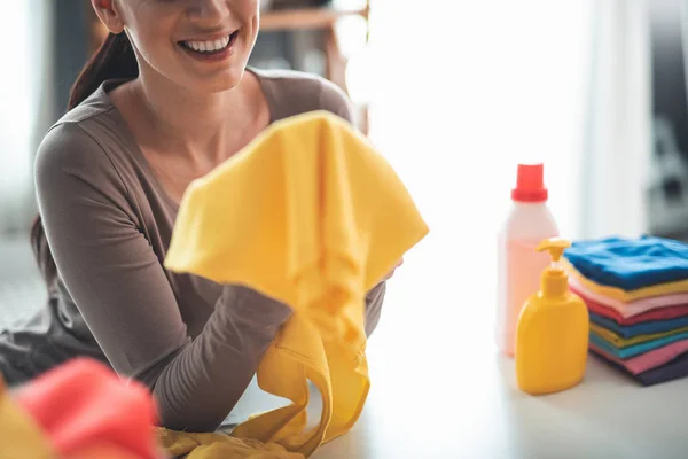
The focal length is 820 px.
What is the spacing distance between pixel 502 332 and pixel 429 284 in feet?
0.82

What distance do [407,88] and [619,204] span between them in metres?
0.69

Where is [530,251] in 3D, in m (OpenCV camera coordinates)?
(0.23, 0.03, 1.01)

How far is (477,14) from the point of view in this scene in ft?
7.34

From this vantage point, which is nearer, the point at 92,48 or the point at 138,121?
the point at 138,121

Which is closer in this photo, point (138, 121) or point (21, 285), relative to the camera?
point (138, 121)

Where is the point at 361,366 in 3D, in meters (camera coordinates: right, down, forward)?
(0.02, 0.14, 0.85)

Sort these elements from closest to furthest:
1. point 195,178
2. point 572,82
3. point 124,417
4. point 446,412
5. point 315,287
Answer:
point 124,417, point 315,287, point 446,412, point 195,178, point 572,82

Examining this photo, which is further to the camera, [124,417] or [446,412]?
[446,412]

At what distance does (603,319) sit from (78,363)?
0.69 meters

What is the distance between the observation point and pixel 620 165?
229cm

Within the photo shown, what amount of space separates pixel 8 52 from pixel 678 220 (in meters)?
2.21

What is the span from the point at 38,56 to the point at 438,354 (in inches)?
79.9

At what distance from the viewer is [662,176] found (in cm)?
267

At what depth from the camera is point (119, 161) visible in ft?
3.26

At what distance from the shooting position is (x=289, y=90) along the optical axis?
3.88ft

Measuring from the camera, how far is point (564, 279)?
0.92 metres

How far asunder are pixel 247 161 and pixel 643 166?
1929mm

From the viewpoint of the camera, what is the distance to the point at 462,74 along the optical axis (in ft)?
7.48

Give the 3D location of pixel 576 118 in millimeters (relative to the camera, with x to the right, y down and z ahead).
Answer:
(652, -311, 2297)

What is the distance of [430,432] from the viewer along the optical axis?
2.85 feet

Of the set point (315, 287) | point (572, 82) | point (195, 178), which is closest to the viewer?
point (315, 287)

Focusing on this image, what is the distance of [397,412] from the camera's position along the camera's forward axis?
911mm
